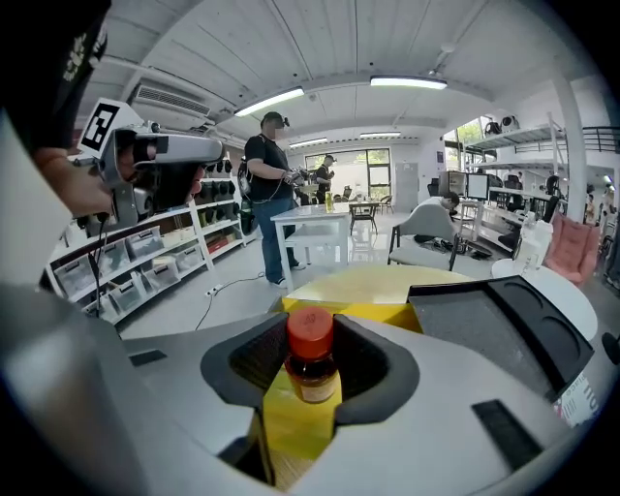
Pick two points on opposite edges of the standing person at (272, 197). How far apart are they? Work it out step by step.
True span ≈ 39.0 cm
Edge pixels: (250, 200), (293, 196)
Span in pixels = √((293 − 250)² + (200 − 196)²) = 43 px
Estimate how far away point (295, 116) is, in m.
2.948
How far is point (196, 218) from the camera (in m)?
1.949
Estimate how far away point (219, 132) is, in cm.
242.2
